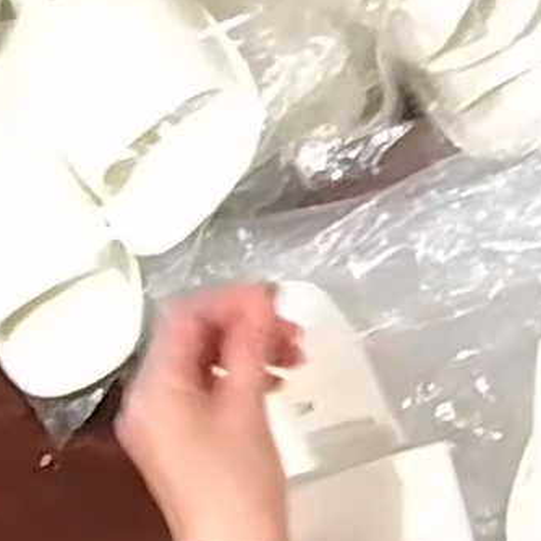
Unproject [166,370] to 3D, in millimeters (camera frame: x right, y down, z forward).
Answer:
(-42, 40, 396)

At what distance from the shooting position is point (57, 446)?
1.846 feet

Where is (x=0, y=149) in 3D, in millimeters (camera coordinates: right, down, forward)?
(-151, -67, 567)

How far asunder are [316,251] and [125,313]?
0.131 meters

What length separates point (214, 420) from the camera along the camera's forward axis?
392 millimetres

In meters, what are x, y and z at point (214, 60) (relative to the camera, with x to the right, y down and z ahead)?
(-0.030, -0.112, 0.542)

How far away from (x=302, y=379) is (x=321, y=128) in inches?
7.49

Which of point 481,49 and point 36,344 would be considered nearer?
point 36,344

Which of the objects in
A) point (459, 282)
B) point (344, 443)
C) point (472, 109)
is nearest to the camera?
point (344, 443)

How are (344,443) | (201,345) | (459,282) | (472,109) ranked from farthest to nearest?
(472,109) > (459,282) > (344,443) > (201,345)

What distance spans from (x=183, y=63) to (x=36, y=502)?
0.841ft

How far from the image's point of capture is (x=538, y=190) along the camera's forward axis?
0.627 m

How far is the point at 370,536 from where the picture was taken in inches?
19.09

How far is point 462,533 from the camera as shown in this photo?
19.60 inches

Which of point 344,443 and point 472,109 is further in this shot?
point 472,109

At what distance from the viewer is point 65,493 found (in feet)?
1.810

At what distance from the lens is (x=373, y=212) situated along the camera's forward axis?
0.631 metres

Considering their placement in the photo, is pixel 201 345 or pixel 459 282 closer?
pixel 201 345

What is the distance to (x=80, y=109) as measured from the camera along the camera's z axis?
55.4cm

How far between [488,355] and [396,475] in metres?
0.127

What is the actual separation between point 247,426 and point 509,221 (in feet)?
0.961

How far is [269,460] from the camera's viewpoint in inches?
15.35

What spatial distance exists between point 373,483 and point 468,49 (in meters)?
0.308
